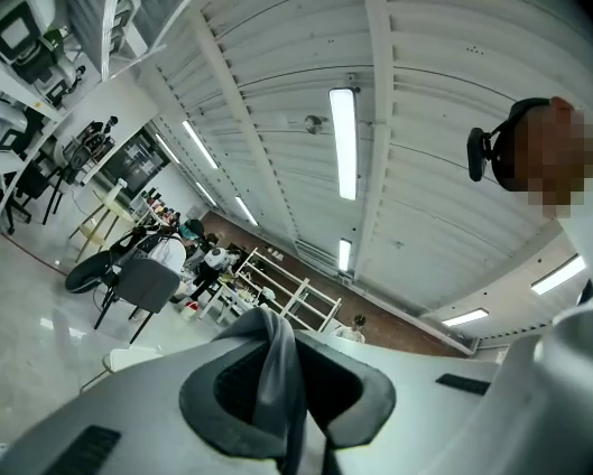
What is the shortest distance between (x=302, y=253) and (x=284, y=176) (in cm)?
273.9

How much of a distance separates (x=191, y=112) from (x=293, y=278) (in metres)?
5.031

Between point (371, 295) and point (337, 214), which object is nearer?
point (337, 214)

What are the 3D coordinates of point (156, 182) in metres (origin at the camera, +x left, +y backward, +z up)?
(4.388, -4.241, 1.852)

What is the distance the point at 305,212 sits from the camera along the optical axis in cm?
380.8

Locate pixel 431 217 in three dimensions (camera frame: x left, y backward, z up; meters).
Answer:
(-1.748, -1.904, 0.276)

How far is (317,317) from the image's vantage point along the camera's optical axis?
172.84 inches

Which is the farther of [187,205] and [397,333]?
[187,205]

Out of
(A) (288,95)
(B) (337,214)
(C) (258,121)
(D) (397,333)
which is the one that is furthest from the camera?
(D) (397,333)

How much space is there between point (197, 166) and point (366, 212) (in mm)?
5184

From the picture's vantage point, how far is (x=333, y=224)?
350.7 centimetres

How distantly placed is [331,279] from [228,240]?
12.376 ft

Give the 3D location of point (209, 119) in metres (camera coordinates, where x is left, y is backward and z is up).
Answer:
(1.778, -2.904, 2.532)

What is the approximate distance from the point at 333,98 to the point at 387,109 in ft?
1.568

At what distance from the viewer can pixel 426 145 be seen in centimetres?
133.9

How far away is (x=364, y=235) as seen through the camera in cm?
286.7

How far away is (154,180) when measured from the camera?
13.716ft

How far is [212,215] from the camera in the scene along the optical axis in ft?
20.463

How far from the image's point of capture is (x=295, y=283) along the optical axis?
16.399 ft

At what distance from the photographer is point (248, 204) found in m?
5.469

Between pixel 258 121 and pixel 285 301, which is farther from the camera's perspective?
pixel 285 301

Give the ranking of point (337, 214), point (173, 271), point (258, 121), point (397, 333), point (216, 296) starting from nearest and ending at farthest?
point (173, 271) < point (258, 121) < point (216, 296) < point (337, 214) < point (397, 333)

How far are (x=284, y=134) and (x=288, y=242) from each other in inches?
144.82
